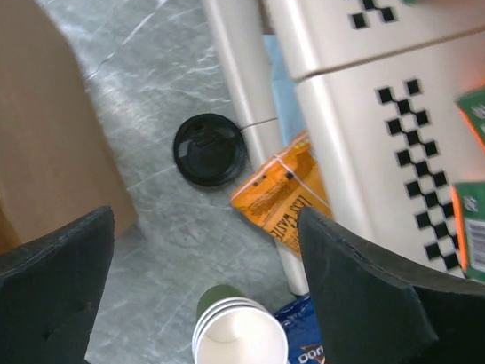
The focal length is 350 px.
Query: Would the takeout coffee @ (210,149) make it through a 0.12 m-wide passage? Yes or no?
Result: Yes.
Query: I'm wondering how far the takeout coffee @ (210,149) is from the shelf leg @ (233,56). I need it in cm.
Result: Roughly 12.7 cm.
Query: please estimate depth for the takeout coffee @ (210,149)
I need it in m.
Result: Roughly 0.447 m.
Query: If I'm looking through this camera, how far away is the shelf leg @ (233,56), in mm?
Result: Roughly 456 mm.
